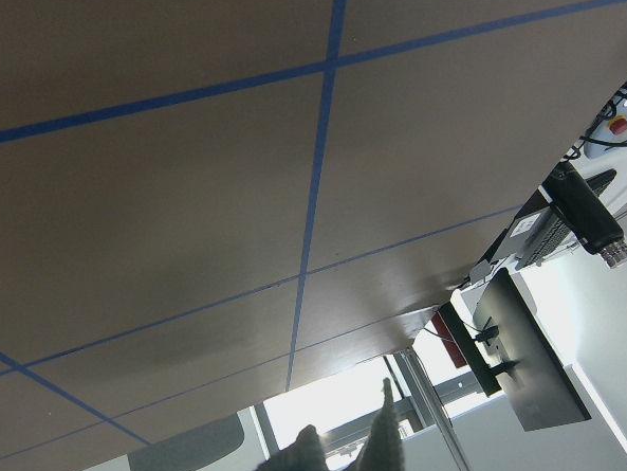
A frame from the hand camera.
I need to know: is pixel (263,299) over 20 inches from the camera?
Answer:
yes
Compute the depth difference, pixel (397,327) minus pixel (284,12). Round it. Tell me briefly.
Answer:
Along the optical axis, pixel (397,327) is offset behind pixel (284,12) by 36 inches.
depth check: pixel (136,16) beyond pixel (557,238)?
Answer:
no
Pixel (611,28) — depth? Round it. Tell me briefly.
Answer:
Pixel (611,28) lies at roughly 19 inches from the camera.
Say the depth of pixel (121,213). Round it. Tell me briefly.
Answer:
Pixel (121,213) sits 17 inches from the camera.
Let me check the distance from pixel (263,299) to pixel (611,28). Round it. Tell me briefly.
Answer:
The real-world distance between pixel (263,299) and pixel (611,28) is approximately 21 inches.
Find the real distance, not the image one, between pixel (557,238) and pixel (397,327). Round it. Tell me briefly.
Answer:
Between pixel (557,238) and pixel (397,327), the distance is 22 inches.
